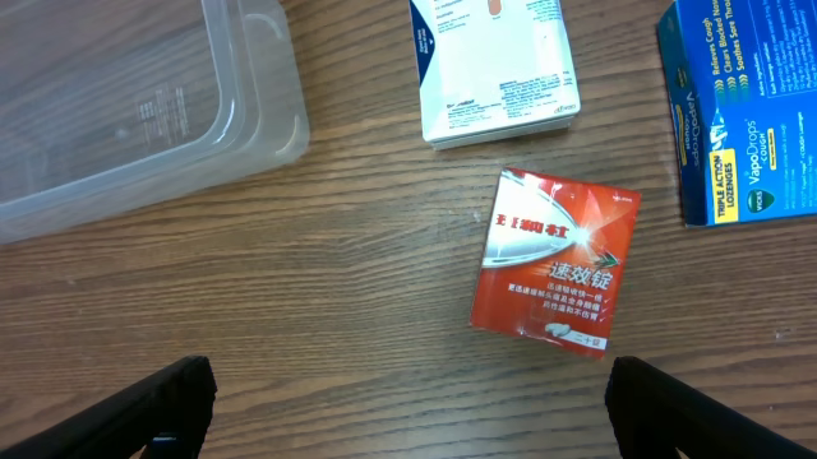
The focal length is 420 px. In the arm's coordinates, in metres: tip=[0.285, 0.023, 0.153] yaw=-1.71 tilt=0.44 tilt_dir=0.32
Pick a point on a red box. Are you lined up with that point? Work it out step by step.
Red box: at (550, 260)
Where the gripper would land: (461, 276)
Gap right in the image ≈ 0.047 m
Gap up in the image ≈ 0.015 m
Image right, in the arm's axes = (cos(yaw), sin(yaw)) = (cos(-1.71), sin(-1.71)) = (-0.139, -0.990)
Image up, in the arm's axes = (-sin(yaw), cos(yaw)) = (0.990, -0.139)
Move = gap right * image right + gap up * image up = 0.047 * (-0.139, -0.990) + 0.015 * (0.990, -0.139) = (0.008, -0.049) m
Target = tip + move = (0.285, 0.023) + (0.008, -0.049) = (0.293, -0.026) m
Length of the move = sqrt(0.008^2 + (-0.049)^2) = 0.050 m
Lined up (within 0.02 m)? 0.050 >= 0.02, so no
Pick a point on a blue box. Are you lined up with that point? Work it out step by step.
Blue box: at (748, 109)
Where the gripper would land: (461, 276)
Gap right in the image ≈ 0.133 m
Gap up in the image ≈ 0.087 m
Image right, in the arm's axes = (cos(yaw), sin(yaw)) = (cos(-1.71), sin(-1.71)) = (-0.139, -0.990)
Image up, in the arm's axes = (-sin(yaw), cos(yaw)) = (0.990, -0.139)
Move = gap right * image right + gap up * image up = 0.133 * (-0.139, -0.990) + 0.087 * (0.990, -0.139) = (0.068, -0.144) m
Target = tip + move = (0.285, 0.023) + (0.068, -0.144) = (0.353, -0.121) m
Length of the move = sqrt(0.068^2 + (-0.144)^2) = 0.159 m
Lined up (within 0.02 m)? 0.159 >= 0.02, so no
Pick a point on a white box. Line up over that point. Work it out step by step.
White box: at (495, 64)
Where the gripper would land: (461, 276)
Gap right in the image ≈ 0.019 m
Gap up in the image ≈ 0.115 m
Image right, in the arm's axes = (cos(yaw), sin(yaw)) = (cos(-1.71), sin(-1.71)) = (-0.139, -0.990)
Image up, in the arm's axes = (-sin(yaw), cos(yaw)) = (0.990, -0.139)
Move = gap right * image right + gap up * image up = 0.019 * (-0.139, -0.990) + 0.115 * (0.990, -0.139) = (0.111, -0.035) m
Target = tip + move = (0.285, 0.023) + (0.111, -0.035) = (0.396, -0.012) m
Length of the move = sqrt(0.111^2 + (-0.035)^2) = 0.116 m
Lined up to begin with (within 0.02 m)? 0.116 >= 0.02, so no
